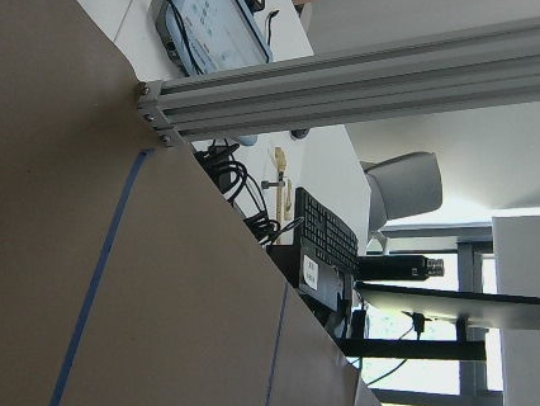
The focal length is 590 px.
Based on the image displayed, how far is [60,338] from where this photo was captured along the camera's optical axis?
17.40 inches

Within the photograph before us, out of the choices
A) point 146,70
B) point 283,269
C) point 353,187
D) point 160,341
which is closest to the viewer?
point 160,341

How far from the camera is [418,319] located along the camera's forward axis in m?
1.321

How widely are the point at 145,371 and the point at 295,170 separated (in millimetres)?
765

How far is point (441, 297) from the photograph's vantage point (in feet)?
3.503

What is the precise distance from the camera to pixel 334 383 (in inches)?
42.07

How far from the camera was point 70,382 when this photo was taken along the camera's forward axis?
45.0cm

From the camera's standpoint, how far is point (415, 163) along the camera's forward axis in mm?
2337

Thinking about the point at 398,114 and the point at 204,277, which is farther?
the point at 204,277

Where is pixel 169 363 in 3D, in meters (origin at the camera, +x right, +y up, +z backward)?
(-0.099, -0.158, -0.581)

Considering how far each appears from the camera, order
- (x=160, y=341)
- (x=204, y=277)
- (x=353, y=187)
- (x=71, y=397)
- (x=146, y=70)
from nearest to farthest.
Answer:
(x=71, y=397)
(x=160, y=341)
(x=204, y=277)
(x=146, y=70)
(x=353, y=187)

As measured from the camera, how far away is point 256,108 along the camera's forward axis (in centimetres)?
51.3

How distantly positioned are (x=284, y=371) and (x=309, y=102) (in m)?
0.485

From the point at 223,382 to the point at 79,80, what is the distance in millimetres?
386

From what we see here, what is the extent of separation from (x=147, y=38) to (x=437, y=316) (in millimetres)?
840

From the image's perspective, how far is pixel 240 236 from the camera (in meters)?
0.744

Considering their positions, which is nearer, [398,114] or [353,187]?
[398,114]

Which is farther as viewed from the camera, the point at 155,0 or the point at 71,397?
the point at 155,0

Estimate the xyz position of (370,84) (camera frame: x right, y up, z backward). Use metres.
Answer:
(0.080, 0.094, -0.473)

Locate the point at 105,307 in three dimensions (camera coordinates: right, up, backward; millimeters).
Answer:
(-139, -89, -493)

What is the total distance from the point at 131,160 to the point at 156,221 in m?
0.069

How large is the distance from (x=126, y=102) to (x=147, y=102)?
0.78 inches

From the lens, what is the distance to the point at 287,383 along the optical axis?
86.5 cm
